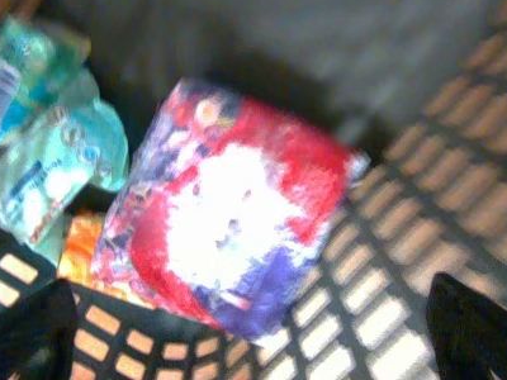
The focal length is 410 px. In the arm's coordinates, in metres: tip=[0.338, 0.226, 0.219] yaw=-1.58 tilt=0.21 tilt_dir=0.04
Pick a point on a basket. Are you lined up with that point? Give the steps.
Basket: at (502, 200)
Going straight down, the gripper lands at: (253, 148)
Gap right in the picture ≈ 0.104 m
Gap up in the picture ≈ -0.003 m
Picture right, in the arm's axes = (cos(yaw), sin(yaw)) = (cos(-1.58), sin(-1.58)) = (-0.009, -1.000)
Picture up, in the arm's axes = (-sin(yaw), cos(yaw)) = (1.000, -0.009)
Move = gap right × picture right + gap up × picture up = 0.104 × (-0.009, -1.000) + (-0.003) × (1.000, -0.009) = (-0.004, -0.104) m
New position = tip + move = (0.338, 0.226) + (-0.004, -0.104) = (0.334, 0.122) m
Distance to move = √((-0.004)² + (-0.104)²) = 0.104 m
Lined up (within 0.02 m)? 0.104 ≥ 0.02, so no
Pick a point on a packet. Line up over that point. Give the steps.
Packet: at (38, 55)
Going straight down, the gripper lands at: (253, 148)
Gap right in the picture ≈ -0.122 m
Gap up in the picture ≈ 0.052 m
Picture right, in the arm's axes = (cos(yaw), sin(yaw)) = (cos(-1.58), sin(-1.58)) = (-0.009, -1.000)
Picture up, in the arm's axes = (-sin(yaw), cos(yaw)) = (1.000, -0.009)
Move = gap right × picture right + gap up × picture up = -0.122 × (-0.009, -1.000) + 0.052 × (1.000, -0.009) = (0.053, 0.122) m
New position = tip + move = (0.338, 0.226) + (0.053, 0.122) = (0.391, 0.348) m
Distance to move = √(0.053² + 0.122²) = 0.133 m
Lined up to begin with (within 0.02 m)? 0.133 ≥ 0.02, so no
